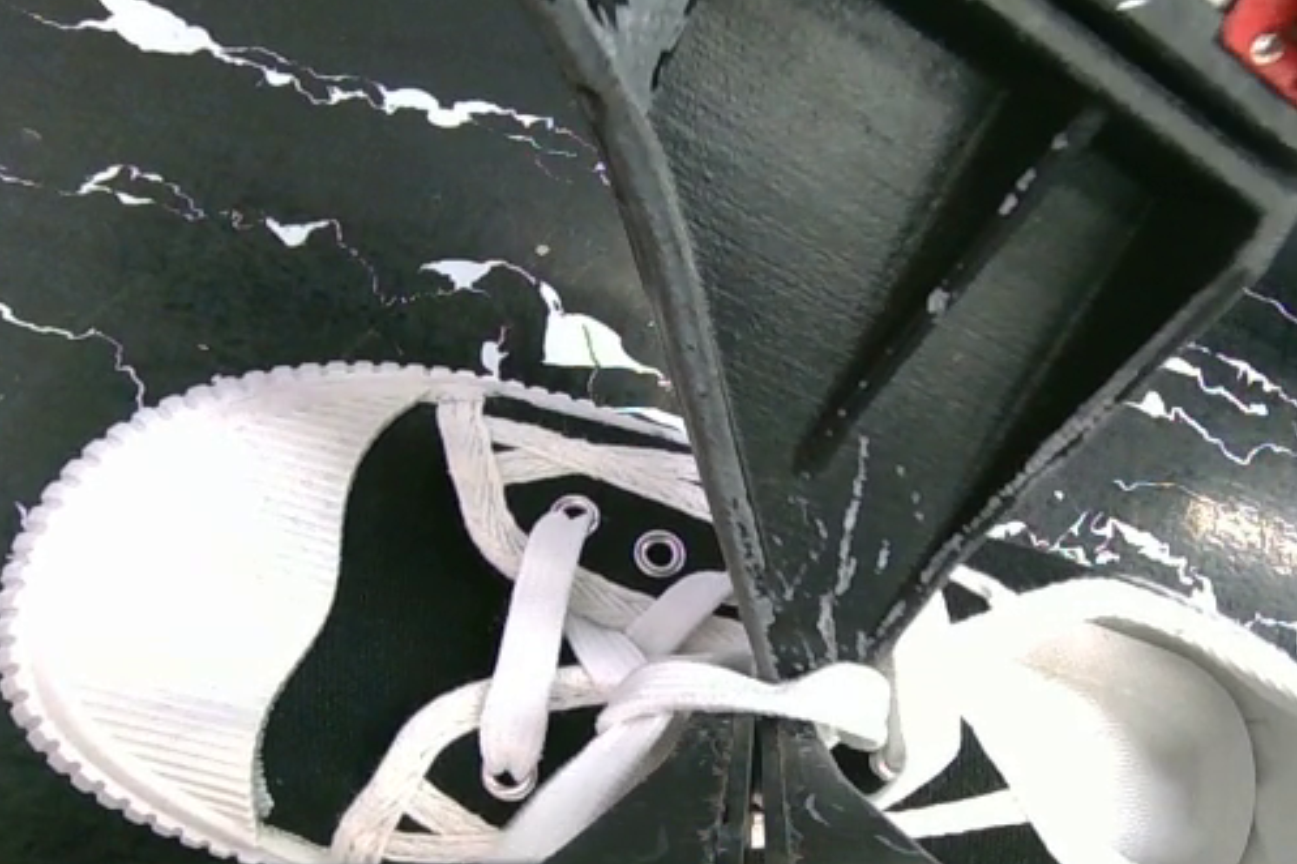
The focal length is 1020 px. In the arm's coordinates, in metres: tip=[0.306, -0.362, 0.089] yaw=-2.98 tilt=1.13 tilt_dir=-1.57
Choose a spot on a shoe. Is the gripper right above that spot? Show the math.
Shoe: at (262, 593)
Spot straight below the gripper: (657, 752)
Offset right in the image ≈ -0.075 m
Offset up in the image ≈ 0.019 m
Image right, in the arm's axes = (cos(yaw), sin(yaw)) = (cos(-2.98), sin(-2.98)) = (-0.987, -0.161)
Image up, in the arm's axes = (-sin(yaw), cos(yaw)) = (0.161, -0.987)
Move = offset right · image right + offset up · image up = -0.075 · (-0.987, -0.161) + 0.019 · (0.161, -0.987) = (0.077, -0.007) m
Target = tip + move = (0.306, -0.362) + (0.077, -0.007) = (0.383, -0.369) m
Distance to move = √(0.077² + (-0.007)²) = 0.077 m
Lined up (within 0.02 m)? 0.077 ≥ 0.02, so no
